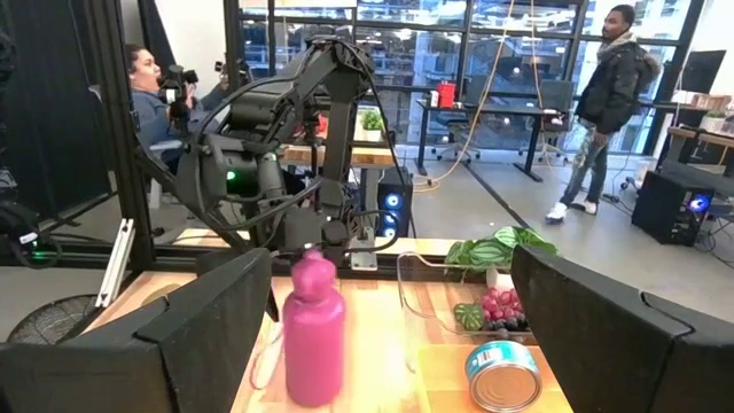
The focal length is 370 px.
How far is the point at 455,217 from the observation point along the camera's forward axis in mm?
3232

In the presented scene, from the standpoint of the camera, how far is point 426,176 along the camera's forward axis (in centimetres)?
414.9

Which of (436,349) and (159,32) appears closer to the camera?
(436,349)

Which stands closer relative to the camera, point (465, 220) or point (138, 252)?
point (138, 252)

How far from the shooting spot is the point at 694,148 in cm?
314.3

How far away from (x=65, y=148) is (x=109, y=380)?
3.507m

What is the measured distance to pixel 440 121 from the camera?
4436 mm

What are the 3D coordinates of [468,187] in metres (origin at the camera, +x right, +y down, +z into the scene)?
(1.116, -0.169, 4.000)

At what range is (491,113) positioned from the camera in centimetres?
412.7

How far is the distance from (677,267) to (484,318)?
9.502 ft

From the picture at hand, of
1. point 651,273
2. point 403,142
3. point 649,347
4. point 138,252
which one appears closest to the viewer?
point 649,347

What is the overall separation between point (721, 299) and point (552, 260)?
311.4cm

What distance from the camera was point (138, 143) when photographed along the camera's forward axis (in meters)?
0.621

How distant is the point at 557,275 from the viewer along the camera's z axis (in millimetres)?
86

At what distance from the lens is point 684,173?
3.044 metres

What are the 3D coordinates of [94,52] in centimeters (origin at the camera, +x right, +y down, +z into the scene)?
(-41.2, -23.1, 56.4)

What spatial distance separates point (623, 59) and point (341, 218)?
315.8 centimetres

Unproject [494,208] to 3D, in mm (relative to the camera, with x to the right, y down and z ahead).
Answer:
(1222, 46, 3490)

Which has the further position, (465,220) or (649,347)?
(465,220)

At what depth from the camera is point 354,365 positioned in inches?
20.21

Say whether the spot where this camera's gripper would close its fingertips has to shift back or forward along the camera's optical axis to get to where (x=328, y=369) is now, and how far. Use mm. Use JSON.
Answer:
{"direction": "forward", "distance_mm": 324}

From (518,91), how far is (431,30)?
125.8 centimetres

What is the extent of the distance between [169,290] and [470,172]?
14.164 feet

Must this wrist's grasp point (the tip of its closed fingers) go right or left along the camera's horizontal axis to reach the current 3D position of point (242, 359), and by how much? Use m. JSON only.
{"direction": "left", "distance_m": 0.039}

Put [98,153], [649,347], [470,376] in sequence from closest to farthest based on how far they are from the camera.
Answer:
1. [649,347]
2. [470,376]
3. [98,153]

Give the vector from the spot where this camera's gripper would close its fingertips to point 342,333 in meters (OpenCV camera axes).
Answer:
(-0.036, 0.134, 0.329)

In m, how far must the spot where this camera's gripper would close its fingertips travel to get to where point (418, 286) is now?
0.618
